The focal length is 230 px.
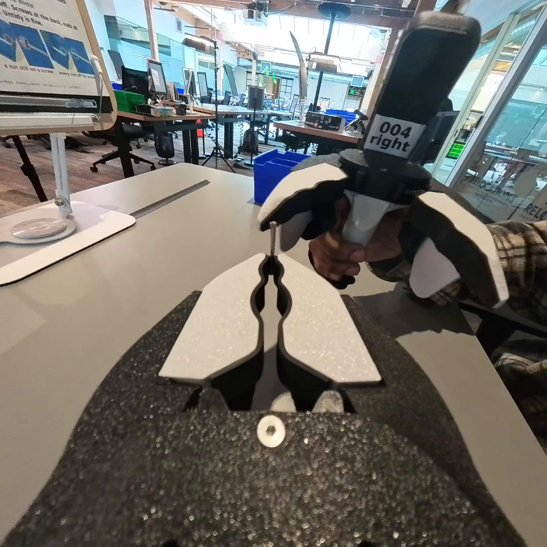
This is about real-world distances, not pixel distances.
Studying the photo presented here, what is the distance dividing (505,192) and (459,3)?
4.671m

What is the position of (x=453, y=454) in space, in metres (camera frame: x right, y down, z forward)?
(0.039, 0.039, 0.050)

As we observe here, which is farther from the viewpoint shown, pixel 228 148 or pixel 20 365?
pixel 228 148

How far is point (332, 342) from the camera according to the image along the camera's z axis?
0.075m

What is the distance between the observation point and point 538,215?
2.191 meters

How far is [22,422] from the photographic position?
0.555 feet

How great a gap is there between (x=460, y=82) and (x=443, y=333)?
6.115m

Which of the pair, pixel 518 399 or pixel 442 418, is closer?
pixel 442 418

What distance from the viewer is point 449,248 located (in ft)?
0.424

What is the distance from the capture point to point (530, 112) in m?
2.461

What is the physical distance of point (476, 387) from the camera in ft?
0.811

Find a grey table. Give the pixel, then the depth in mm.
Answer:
[133, 296], 282 mm

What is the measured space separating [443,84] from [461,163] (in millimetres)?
4384

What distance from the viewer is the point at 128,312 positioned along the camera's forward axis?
10.28 inches

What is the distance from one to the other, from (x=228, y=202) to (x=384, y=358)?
22.04 inches

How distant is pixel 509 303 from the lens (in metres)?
0.328

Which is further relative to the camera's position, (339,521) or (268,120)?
(268,120)

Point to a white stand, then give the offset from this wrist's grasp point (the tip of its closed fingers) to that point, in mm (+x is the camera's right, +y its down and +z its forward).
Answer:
(59, 207), offset (-380, -108, 264)

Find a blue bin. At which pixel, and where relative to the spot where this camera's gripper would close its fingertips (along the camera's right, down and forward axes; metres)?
(271, 177), offset (-0.005, -0.219, 0.405)

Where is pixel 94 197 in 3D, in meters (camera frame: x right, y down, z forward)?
(-0.378, -0.160, 0.485)
